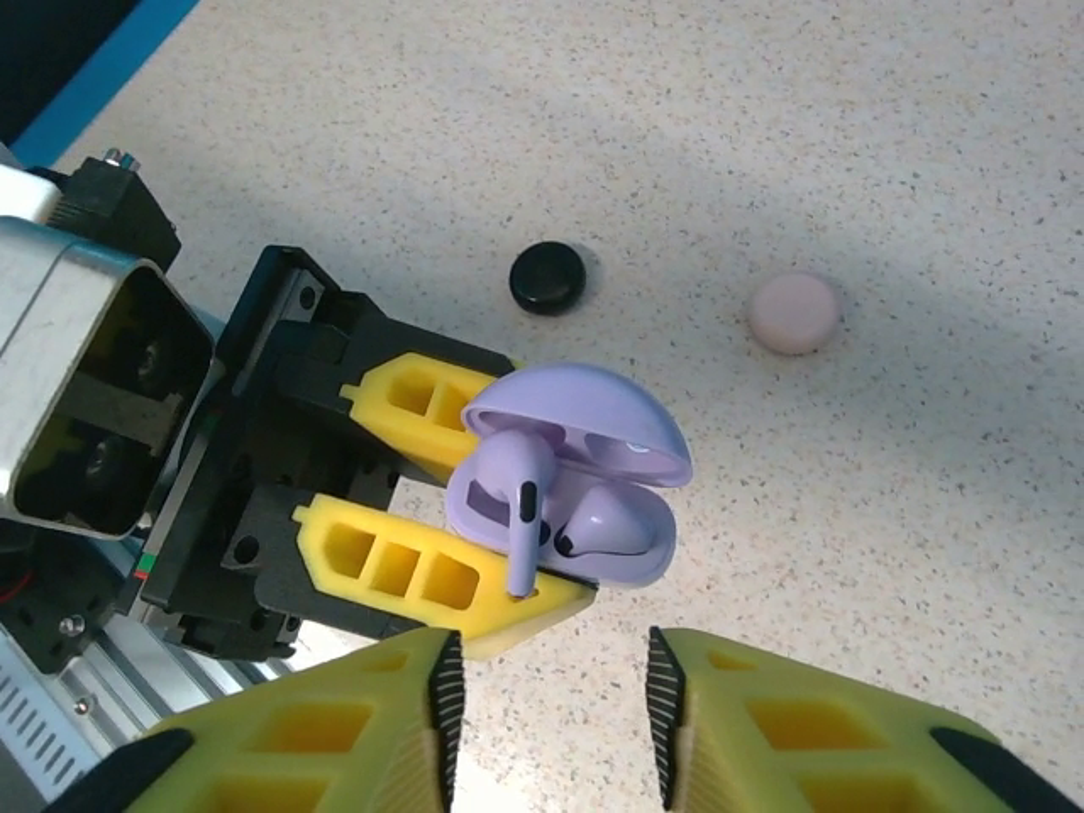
**Question:** Give the 3D coordinates of the lid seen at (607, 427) relative to the camera origin, in metres, with the axis convention x right, y down, z forward.
**Answer:** (0.012, 0.003, 0.124)

**Question:** What is the position of the lilac earbud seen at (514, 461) expressed in the camera frame? Axes: x right, y down, z forward. Answer in metres.
**Answer:** (-0.006, 0.010, 0.131)

